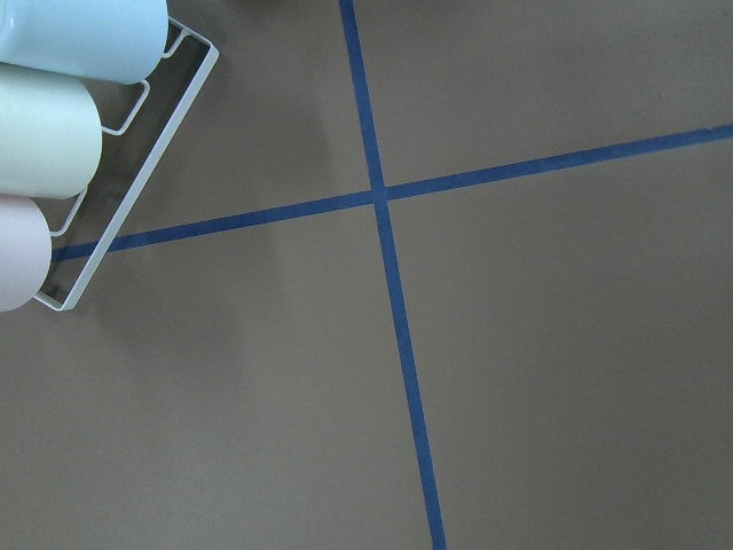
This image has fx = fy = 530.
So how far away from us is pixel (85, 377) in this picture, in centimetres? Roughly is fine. 41 centimetres
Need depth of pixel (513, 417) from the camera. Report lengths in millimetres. 383 millimetres
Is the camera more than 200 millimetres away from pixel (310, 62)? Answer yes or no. Yes
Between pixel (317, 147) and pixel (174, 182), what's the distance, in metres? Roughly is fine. 0.11 metres
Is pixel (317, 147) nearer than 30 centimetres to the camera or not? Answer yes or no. No
